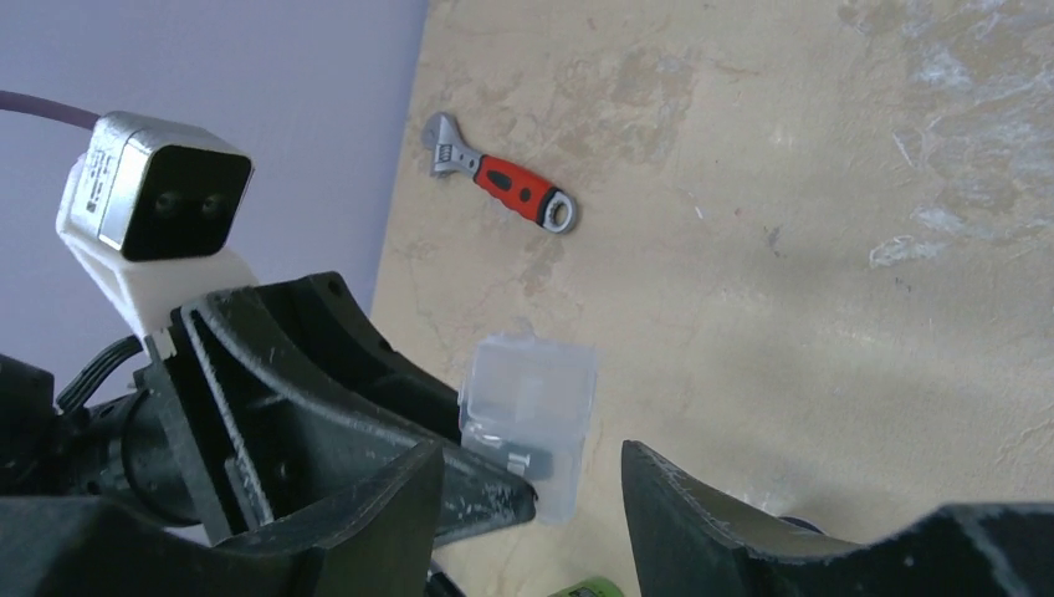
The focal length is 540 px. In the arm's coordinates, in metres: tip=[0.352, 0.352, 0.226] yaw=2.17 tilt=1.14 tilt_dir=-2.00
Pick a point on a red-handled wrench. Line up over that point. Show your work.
Red-handled wrench: at (513, 185)
Going straight down, the gripper lands at: (824, 412)
Gap right in the picture ≈ -0.228 m
Gap up in the picture ≈ 0.187 m
Picture right, in the arm's axes = (cos(yaw), sin(yaw)) = (cos(2.17), sin(2.17)) = (-0.564, 0.826)
Picture up, in the arm's axes = (-sin(yaw), cos(yaw)) = (-0.826, -0.564)
Move = gap right · picture right + gap up · picture up = -0.228 · (-0.564, 0.826) + 0.187 · (-0.826, -0.564) = (-0.026, -0.294) m
Goal = tip + move = (0.352, 0.352) + (-0.026, -0.294) = (0.326, 0.058) m
Length of the move = √((-0.026)² + (-0.294)²) = 0.295 m
Lined up before the move (within 0.02 m)? 0.295 ≥ 0.02, so no
